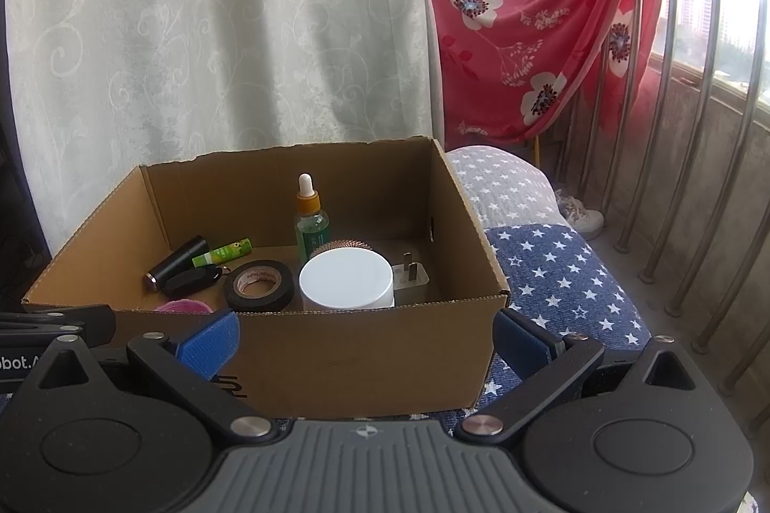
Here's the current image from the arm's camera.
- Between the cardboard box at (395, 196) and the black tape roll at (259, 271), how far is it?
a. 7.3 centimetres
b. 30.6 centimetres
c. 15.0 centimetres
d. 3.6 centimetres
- c
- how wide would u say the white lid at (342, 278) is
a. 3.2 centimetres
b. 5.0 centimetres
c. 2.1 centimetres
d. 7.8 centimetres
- b
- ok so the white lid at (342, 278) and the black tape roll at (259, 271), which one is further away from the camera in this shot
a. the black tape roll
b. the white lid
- a
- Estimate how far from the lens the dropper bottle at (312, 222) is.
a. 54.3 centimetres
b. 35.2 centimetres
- b
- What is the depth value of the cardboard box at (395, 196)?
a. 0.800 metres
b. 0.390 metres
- b
